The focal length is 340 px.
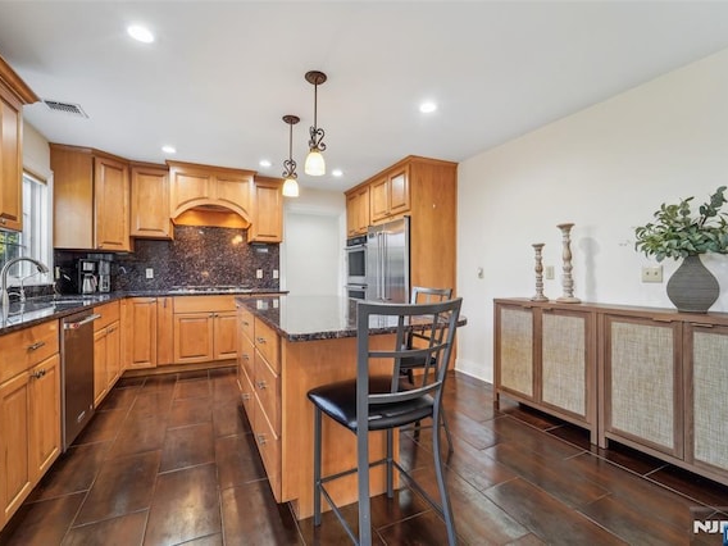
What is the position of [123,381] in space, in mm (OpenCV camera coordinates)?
(-2493, 1121, 3527)

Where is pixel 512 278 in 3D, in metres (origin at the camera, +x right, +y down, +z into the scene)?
(1.40, 0.05, 3.27)

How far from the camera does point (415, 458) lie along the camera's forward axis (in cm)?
205

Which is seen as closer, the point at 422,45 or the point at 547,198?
the point at 422,45

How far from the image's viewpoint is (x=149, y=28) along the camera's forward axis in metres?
1.76

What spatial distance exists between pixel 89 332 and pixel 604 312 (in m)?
3.45

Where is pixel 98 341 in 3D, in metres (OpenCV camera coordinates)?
(-2.05, 0.53, 2.62)

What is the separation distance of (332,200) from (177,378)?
123 inches

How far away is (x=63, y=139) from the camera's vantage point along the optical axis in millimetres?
3234

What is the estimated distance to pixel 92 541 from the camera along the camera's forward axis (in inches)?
55.1

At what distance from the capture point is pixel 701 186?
6.81 ft

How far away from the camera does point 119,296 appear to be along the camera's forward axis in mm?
3274

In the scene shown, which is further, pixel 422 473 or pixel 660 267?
pixel 660 267

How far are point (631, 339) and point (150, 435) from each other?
316 cm

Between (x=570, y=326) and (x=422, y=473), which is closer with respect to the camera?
(x=422, y=473)

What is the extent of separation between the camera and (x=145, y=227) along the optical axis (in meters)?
3.87

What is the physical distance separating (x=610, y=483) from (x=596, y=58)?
239 centimetres

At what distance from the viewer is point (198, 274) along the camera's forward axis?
4.40 meters

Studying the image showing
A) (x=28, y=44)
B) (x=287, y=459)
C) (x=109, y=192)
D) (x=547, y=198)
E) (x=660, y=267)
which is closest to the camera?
(x=287, y=459)

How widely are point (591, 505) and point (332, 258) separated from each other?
4.47 metres

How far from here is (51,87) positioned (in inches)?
91.1

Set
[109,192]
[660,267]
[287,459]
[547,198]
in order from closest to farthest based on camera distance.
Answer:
[287,459], [660,267], [547,198], [109,192]

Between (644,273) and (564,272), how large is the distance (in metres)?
0.46
